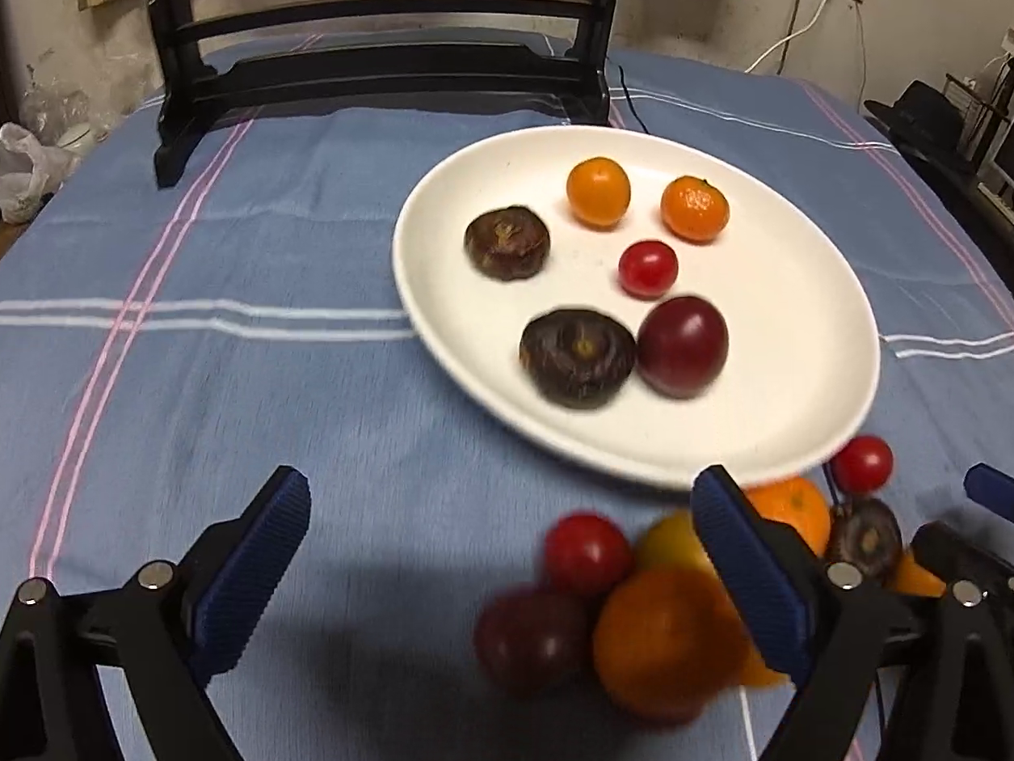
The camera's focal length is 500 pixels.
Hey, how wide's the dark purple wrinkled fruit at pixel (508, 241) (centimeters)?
4.2 cm
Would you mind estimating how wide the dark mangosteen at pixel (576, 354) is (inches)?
1.8 in
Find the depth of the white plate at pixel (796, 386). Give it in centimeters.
21.6 cm
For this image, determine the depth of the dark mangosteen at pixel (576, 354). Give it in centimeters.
19.1 cm
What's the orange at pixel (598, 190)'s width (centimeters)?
3.7 cm
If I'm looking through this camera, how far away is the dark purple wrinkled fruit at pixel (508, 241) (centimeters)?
23.9 cm
